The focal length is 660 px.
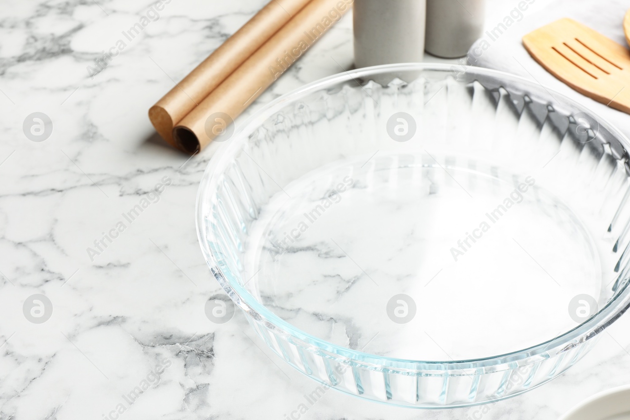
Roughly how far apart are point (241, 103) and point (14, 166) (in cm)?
27

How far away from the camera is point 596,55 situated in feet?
2.45

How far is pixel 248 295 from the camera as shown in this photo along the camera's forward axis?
49 cm

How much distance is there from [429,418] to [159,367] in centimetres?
23

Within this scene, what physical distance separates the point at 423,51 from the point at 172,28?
0.34 metres

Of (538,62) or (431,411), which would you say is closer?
(431,411)

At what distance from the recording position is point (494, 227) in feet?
2.15

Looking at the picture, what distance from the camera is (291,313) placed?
594 millimetres

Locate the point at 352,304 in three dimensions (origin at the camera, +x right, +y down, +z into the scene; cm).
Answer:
(3, 8, 59)

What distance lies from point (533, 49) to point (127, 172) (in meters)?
0.48

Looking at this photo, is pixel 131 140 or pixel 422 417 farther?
pixel 131 140

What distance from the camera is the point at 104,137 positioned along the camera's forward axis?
77 cm

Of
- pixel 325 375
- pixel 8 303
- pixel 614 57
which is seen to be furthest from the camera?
pixel 614 57

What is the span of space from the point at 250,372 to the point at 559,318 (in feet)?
0.89

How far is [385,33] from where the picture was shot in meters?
0.74

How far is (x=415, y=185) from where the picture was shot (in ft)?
2.30

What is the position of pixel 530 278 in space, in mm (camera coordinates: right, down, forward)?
(197, 63, 605)

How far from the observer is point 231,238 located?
2.08 feet

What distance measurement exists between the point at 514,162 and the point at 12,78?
2.08 ft

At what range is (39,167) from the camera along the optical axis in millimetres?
748

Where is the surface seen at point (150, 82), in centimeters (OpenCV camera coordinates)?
(-21, -16, 84)

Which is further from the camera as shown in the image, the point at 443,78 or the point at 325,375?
the point at 443,78

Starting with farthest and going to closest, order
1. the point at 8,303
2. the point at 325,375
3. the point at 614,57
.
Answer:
1. the point at 614,57
2. the point at 8,303
3. the point at 325,375
